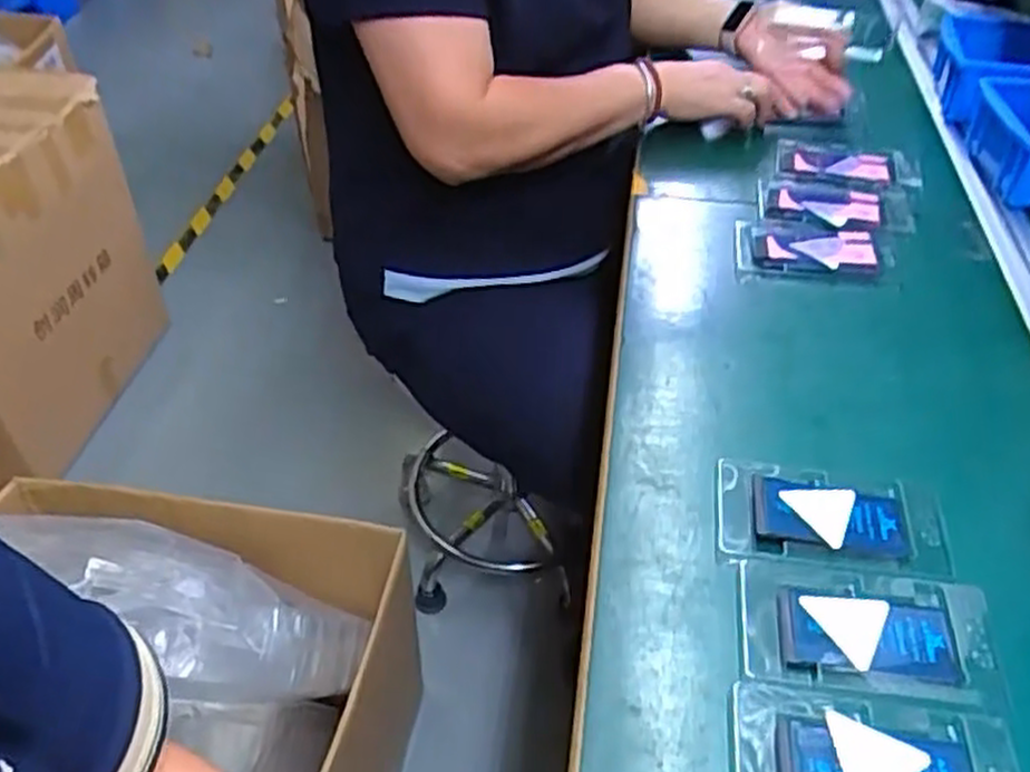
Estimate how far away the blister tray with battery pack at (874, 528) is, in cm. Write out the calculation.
Opposite edges: (715, 506), (945, 530)
Actual span: about 13.5 cm
Span in the image = sqrt((945 - 715)^2 + (530 - 506)^2) = 231 px
Focal length: about 860 px
Depth = focal length * actual span / span in the image = 860 * 13.5 / 231 = 50.3 cm
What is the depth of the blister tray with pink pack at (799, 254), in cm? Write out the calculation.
Opposite edges: (735, 245), (880, 255)
Actual span: about 11.7 cm
Span in the image = sqrt((880 - 735)^2 + (255 - 245)^2) = 145 px
Depth = focal length * actual span / span in the image = 860 * 11.7 / 145 = 69.4 cm
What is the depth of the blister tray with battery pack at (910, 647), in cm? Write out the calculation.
Opposite edges: (737, 615), (993, 648)
Actual span: about 13.4 cm
Span in the image = sqrt((993 - 737)^2 + (648 - 615)^2) = 258 px
Depth = focal length * actual span / span in the image = 860 * 13.4 / 258 = 44.7 cm
